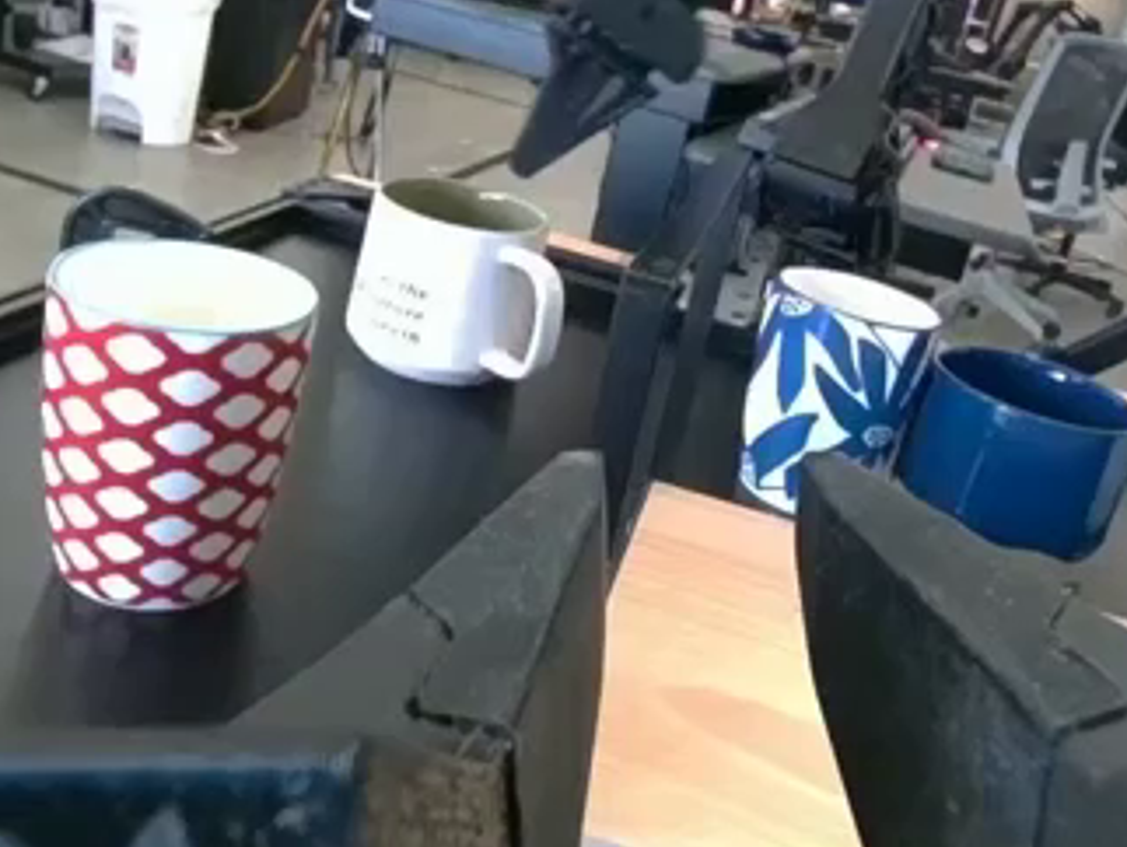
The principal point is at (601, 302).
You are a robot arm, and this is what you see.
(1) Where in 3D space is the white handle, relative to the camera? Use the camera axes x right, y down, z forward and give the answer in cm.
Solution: [-4.5, -2.3, 60.9]
